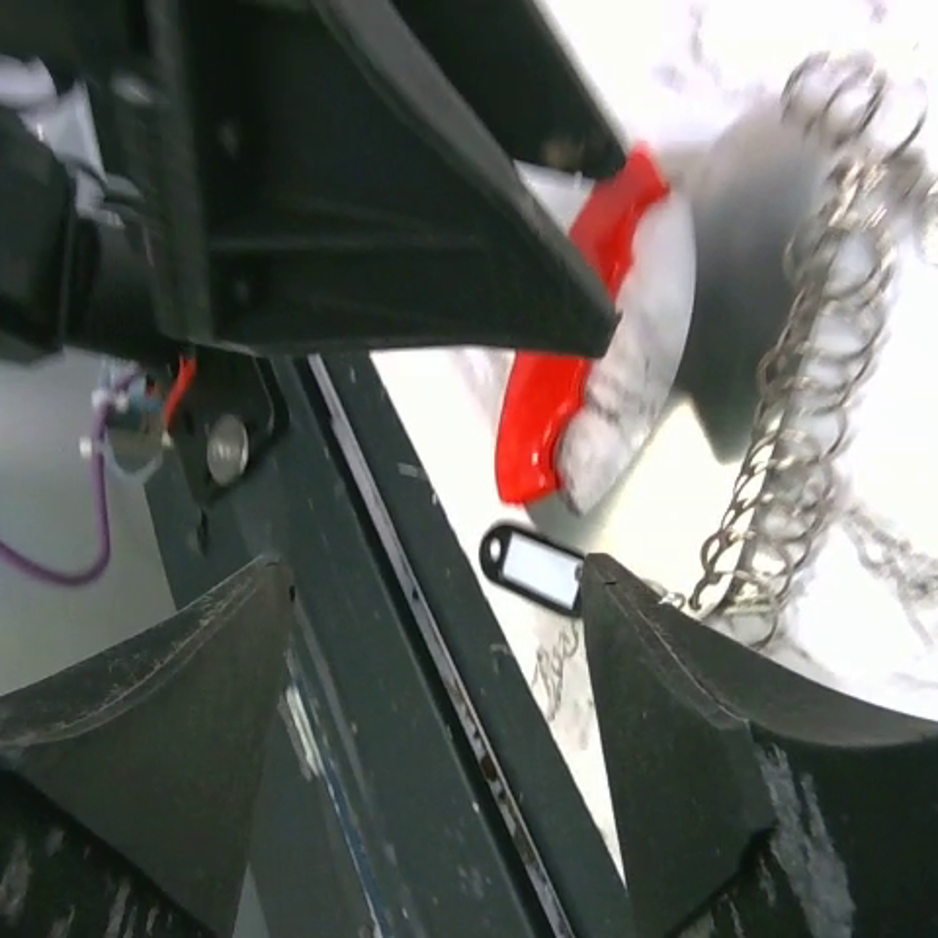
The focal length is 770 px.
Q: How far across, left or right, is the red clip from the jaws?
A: Right 3.2 cm
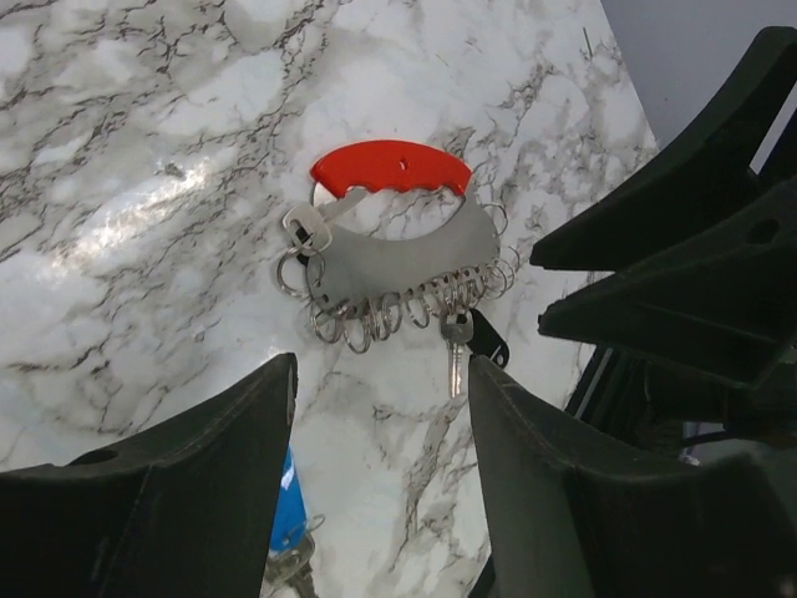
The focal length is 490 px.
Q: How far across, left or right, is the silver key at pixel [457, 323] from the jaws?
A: Right 4.0 cm
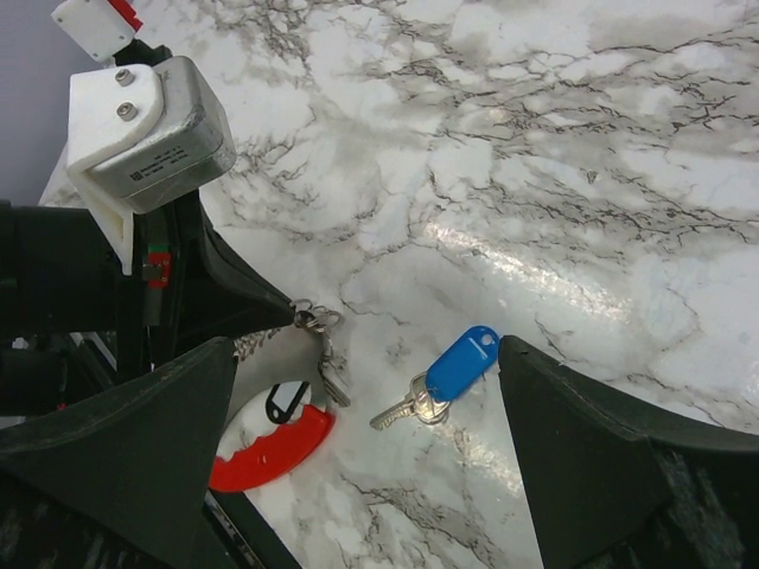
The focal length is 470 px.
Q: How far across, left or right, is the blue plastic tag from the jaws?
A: Right 5.4 cm
